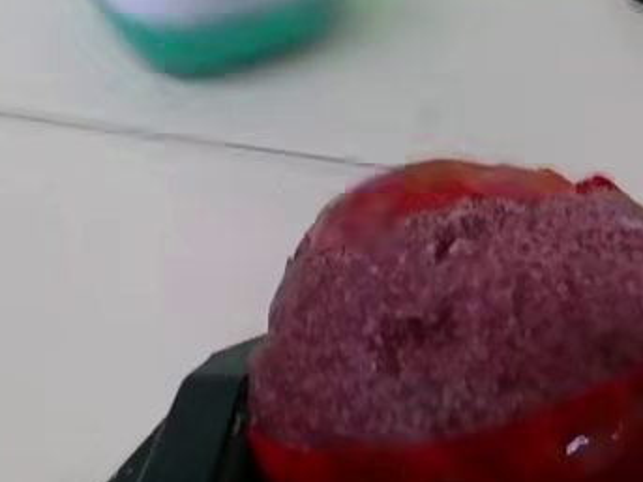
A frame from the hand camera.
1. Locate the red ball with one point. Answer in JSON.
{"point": [497, 406]}
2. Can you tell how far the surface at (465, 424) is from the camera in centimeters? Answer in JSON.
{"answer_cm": 6.1}
